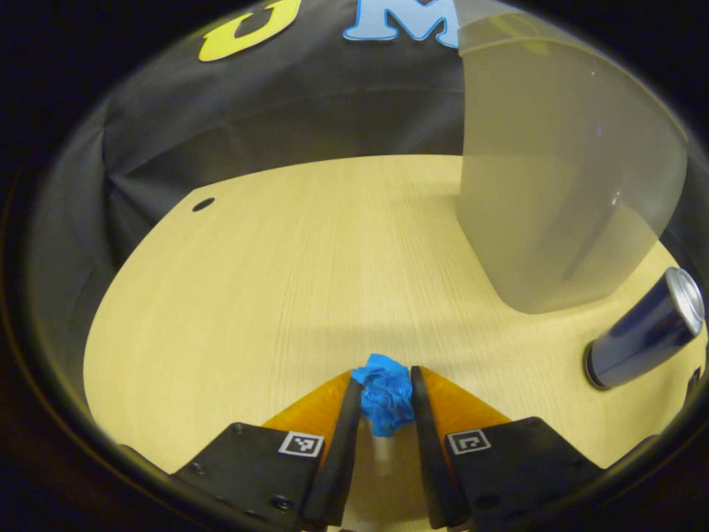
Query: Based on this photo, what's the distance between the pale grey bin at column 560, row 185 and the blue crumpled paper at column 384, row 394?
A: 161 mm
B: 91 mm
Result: A: 161 mm
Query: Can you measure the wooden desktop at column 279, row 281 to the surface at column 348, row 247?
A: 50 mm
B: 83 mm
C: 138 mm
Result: B: 83 mm
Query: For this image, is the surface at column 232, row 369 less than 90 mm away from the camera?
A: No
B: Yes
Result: A: No
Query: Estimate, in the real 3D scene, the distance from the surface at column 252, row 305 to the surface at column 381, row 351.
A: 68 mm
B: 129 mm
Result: B: 129 mm
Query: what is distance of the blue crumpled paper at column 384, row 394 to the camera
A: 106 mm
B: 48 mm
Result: A: 106 mm
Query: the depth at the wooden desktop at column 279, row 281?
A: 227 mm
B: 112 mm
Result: A: 227 mm
